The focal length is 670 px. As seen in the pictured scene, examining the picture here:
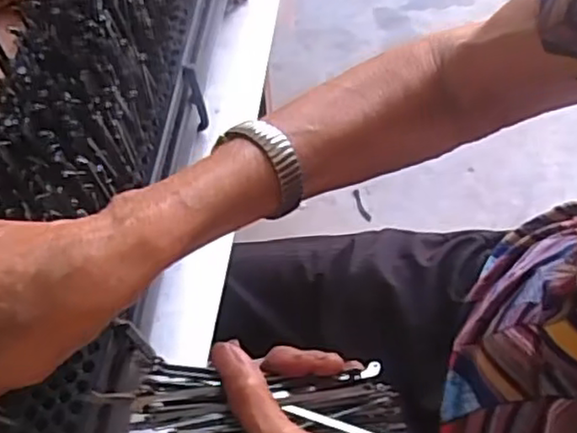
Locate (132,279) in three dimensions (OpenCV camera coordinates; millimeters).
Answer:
(-72, 29, 306)

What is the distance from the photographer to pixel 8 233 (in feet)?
1.021

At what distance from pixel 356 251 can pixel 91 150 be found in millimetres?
268

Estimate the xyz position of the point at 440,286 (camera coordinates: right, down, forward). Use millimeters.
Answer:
(121, 56, 541)

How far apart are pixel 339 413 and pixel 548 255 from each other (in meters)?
0.202

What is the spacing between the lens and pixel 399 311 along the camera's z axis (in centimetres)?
53.9

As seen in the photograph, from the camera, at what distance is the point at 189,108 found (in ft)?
1.812

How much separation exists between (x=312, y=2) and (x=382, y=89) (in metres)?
1.248

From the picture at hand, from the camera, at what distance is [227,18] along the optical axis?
0.675 meters

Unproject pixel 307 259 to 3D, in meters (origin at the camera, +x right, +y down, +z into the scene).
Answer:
(0.017, 0.038, 0.612)

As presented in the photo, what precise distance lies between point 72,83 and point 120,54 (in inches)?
1.59

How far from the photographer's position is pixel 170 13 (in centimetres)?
55.7

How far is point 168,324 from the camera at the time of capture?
49.8 cm

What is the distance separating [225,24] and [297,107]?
33.1 centimetres

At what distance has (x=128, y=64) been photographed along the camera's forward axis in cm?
47.7

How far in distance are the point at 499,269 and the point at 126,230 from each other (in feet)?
0.975

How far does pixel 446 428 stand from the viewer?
1.489ft

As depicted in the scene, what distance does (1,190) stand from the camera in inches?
16.50
